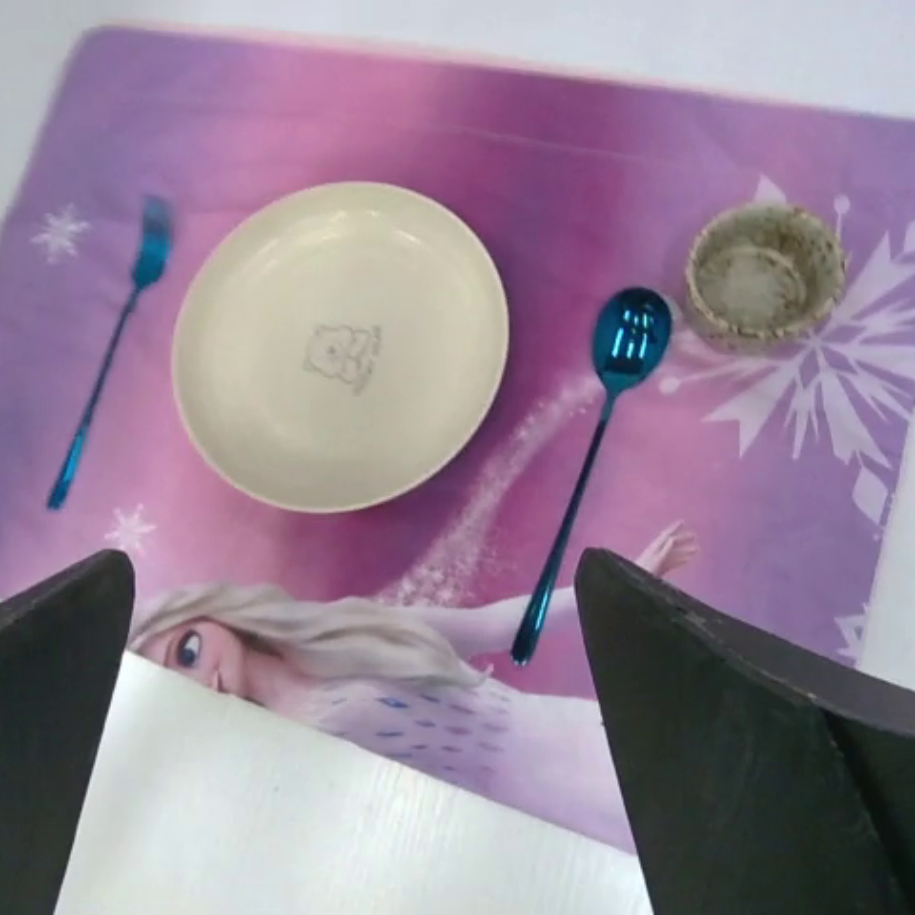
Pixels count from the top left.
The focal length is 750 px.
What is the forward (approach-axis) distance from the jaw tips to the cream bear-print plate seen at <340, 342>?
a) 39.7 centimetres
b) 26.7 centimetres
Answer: b) 26.7 centimetres
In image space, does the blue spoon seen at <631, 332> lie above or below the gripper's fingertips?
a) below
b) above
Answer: b) above
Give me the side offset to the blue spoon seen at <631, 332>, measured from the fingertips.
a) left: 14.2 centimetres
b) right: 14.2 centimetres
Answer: b) right: 14.2 centimetres
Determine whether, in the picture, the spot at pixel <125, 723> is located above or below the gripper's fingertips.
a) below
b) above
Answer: a) below
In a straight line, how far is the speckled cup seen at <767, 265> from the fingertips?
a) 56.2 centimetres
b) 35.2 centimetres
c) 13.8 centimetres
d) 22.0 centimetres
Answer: b) 35.2 centimetres
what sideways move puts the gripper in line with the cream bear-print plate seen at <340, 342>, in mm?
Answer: Left: 14 millimetres
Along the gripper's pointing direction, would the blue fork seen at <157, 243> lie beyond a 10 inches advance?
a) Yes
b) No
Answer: a) Yes
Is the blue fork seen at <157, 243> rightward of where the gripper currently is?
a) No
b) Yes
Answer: a) No
